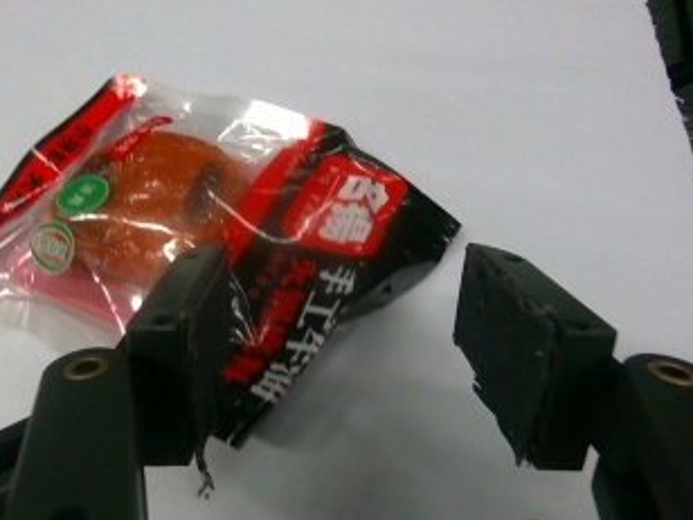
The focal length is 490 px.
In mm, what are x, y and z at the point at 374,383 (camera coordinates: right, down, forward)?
(8, 36, 143)

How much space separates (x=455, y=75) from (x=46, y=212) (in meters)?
0.179

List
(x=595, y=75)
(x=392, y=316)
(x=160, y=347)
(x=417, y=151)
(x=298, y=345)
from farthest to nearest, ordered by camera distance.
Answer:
(x=595, y=75) > (x=417, y=151) > (x=392, y=316) > (x=298, y=345) > (x=160, y=347)

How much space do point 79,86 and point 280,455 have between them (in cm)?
18.9

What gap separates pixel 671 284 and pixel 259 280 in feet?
0.435

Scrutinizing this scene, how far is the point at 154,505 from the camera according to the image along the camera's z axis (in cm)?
12.1

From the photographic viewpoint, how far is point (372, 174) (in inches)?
6.71

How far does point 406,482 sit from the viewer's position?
0.423 ft

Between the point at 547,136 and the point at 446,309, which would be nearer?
the point at 446,309

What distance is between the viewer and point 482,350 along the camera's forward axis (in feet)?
0.302

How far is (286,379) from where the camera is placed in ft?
0.390

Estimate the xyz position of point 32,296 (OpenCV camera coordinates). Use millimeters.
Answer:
(-98, 11, 144)

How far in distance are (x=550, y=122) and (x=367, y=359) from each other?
13.1 cm

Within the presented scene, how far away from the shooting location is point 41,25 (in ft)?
0.793

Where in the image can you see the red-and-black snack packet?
[205,235]

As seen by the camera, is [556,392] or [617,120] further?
[617,120]

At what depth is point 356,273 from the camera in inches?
5.60

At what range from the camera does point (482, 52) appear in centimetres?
23.6
